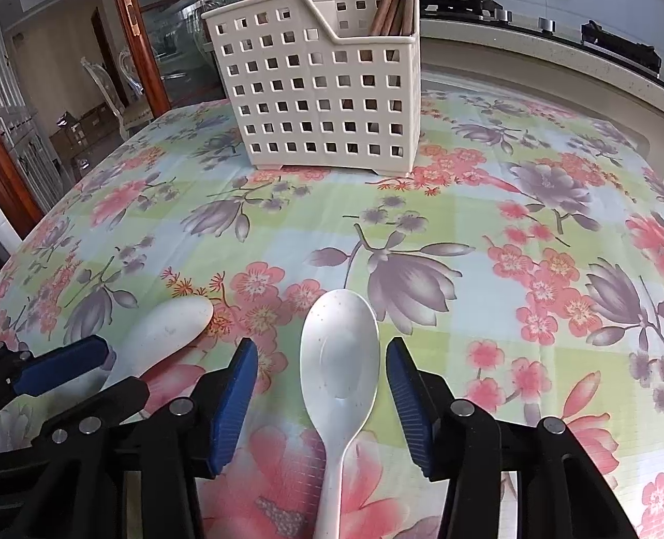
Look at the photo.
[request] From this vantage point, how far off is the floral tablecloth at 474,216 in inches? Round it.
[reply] 8 inches
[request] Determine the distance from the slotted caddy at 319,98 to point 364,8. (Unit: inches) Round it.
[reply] 4 inches
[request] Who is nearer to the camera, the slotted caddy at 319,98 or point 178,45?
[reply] the slotted caddy at 319,98
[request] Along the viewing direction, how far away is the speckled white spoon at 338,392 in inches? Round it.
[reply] 5 inches
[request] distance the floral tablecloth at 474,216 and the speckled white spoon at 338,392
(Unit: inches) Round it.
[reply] 6 inches
